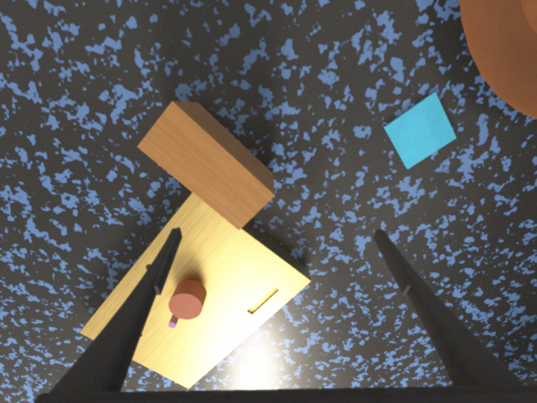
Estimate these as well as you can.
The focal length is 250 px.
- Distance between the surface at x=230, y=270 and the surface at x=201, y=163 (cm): 12.2
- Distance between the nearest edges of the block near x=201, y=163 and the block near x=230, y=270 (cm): 1.6
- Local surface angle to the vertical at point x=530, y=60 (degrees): 72
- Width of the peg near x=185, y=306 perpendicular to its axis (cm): 3.2
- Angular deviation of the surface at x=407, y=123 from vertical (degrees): 90
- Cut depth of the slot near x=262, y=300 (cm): 0.3
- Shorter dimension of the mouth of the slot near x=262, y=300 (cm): 0.8
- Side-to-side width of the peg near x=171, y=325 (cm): 0.8
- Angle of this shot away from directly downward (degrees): 21
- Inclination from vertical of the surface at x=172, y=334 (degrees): 90
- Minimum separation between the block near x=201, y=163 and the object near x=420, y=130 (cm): 10.4
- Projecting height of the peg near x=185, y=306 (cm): 1.9
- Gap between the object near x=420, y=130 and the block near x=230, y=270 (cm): 13.8
